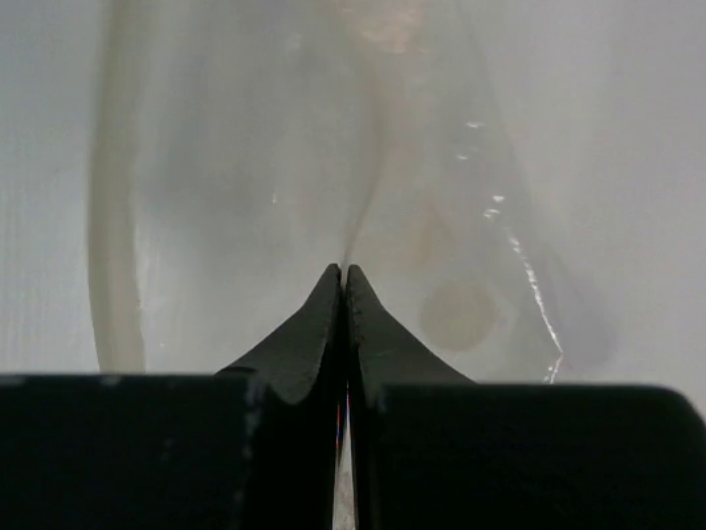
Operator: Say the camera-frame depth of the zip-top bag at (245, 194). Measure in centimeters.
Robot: 29.5 cm
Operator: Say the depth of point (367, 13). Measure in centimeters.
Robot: 29.3 cm
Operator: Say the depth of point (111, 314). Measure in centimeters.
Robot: 29.0 cm
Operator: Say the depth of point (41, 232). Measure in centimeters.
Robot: 26.9 cm
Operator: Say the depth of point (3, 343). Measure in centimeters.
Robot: 27.6 cm
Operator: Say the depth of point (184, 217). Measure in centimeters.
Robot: 28.8 cm
